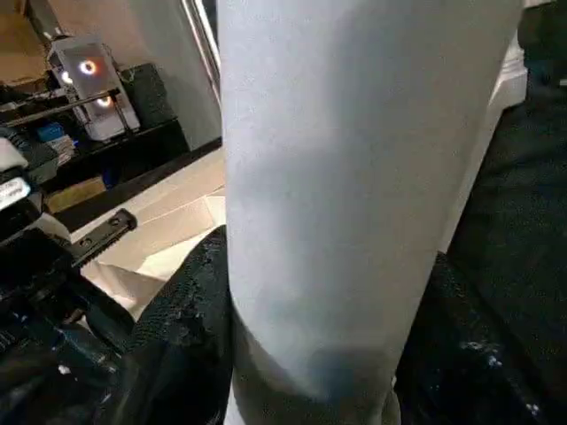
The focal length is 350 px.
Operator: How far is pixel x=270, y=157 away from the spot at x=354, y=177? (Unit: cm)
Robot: about 1.2 centimeters
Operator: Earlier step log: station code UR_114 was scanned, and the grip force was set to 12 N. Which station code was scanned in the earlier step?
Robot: UR_114
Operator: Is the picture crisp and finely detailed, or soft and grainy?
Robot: soft and grainy
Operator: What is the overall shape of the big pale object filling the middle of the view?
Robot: long, with rounded sides
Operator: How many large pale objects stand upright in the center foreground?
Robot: one
